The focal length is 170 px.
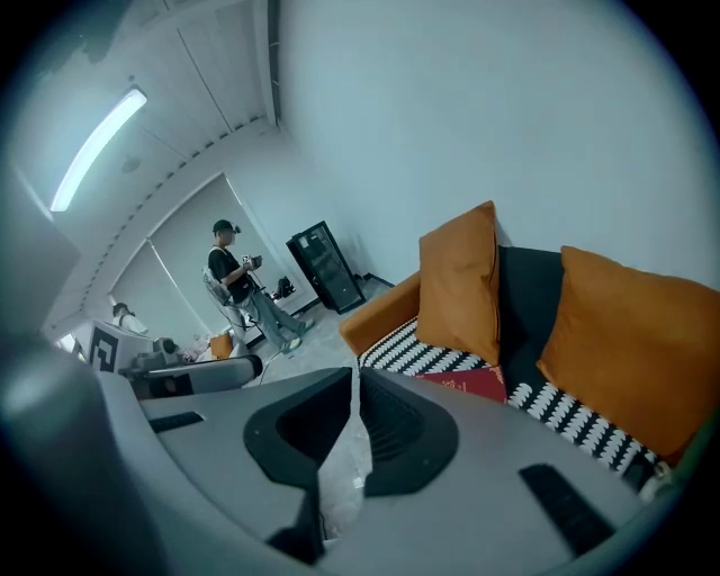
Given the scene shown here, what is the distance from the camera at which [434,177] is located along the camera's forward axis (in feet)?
2.028

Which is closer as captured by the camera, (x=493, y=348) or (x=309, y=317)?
(x=493, y=348)

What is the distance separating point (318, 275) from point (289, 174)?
1.561 meters

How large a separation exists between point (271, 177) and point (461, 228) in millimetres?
2561

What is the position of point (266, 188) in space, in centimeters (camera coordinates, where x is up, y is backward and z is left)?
(139.4, -202.6, 132.9)

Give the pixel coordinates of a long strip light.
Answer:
[99, 145]

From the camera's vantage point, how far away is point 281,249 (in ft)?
7.653

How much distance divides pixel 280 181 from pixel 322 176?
759 millimetres

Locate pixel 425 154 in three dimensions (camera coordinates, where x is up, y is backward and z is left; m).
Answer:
(0.552, -0.577, -0.274)

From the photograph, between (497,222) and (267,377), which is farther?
(267,377)

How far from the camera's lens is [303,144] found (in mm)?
1626

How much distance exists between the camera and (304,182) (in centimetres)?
213.1

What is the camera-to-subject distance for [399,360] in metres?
0.672

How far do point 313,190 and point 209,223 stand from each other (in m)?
1.656

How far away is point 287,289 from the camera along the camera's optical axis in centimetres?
250.8

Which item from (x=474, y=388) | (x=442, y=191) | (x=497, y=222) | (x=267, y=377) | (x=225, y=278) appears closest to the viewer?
(x=474, y=388)

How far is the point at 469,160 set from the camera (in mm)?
440

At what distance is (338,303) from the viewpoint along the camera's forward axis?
6.665 ft
